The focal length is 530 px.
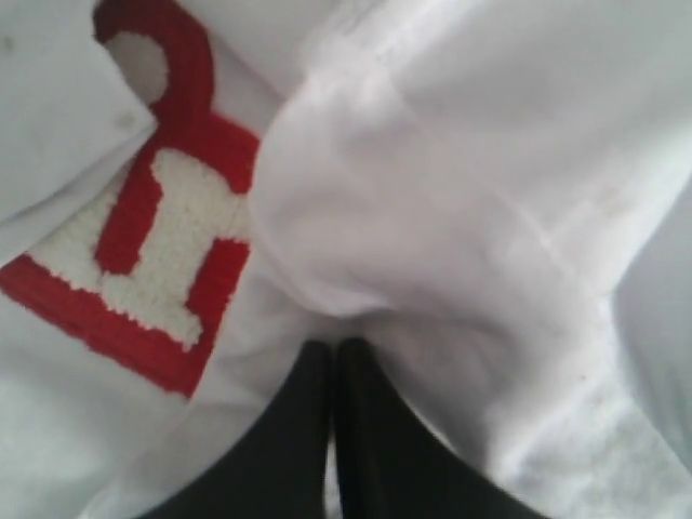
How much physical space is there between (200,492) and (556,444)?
81 millimetres

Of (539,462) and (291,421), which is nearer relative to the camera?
(291,421)

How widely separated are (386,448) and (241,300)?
0.182 ft

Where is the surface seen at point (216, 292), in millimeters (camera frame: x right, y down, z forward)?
(-29, 12, 120)

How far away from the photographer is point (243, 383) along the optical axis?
4.76 inches

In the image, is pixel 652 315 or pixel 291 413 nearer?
pixel 291 413

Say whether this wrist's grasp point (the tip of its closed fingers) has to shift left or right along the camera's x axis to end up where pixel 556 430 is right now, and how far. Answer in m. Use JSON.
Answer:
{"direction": "right", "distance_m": 0.045}

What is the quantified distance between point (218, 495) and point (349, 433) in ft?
0.115

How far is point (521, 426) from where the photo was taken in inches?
4.47

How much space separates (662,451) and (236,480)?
0.314ft

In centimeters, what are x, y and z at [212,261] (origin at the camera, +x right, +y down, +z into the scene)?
(-3.0, 0.5, 12.0)

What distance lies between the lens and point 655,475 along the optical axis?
11.4 cm

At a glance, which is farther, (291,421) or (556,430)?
(556,430)

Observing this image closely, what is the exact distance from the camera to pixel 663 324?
114mm

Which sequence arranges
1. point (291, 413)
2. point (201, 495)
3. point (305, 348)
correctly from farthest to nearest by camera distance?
1. point (305, 348)
2. point (291, 413)
3. point (201, 495)

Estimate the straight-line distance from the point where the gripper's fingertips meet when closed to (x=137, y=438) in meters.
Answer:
0.049

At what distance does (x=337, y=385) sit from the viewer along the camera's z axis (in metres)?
0.102

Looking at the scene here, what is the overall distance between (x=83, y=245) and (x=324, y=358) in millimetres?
61

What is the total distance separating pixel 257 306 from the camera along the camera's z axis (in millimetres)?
120

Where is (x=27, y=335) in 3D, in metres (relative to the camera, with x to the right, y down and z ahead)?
(-0.072, 0.022, 0.122)

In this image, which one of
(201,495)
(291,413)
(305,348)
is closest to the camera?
(201,495)

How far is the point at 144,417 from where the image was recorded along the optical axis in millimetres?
124

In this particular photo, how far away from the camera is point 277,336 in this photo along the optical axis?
120 millimetres

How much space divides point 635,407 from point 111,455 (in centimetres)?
11.7

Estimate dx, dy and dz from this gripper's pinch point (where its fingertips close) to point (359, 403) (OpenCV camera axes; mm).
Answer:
(3, -4, -31)

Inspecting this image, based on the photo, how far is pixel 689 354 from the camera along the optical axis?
0.114 m
